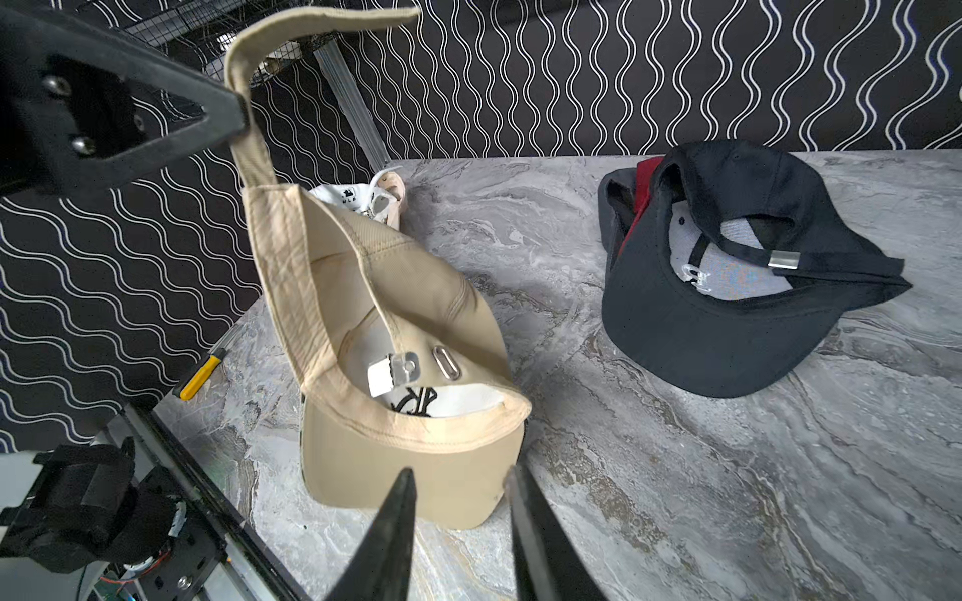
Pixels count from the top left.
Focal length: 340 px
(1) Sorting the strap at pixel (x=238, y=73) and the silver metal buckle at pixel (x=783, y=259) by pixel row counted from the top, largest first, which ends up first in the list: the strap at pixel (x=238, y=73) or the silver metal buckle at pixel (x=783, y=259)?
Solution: the silver metal buckle
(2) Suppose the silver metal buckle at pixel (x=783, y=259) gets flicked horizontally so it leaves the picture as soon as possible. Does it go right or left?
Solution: right
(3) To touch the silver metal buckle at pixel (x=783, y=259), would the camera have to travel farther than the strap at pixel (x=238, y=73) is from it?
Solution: yes
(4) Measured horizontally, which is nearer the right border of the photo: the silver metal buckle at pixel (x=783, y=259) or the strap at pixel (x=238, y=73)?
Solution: the silver metal buckle
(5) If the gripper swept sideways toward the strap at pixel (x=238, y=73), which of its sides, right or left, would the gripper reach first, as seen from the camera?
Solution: right
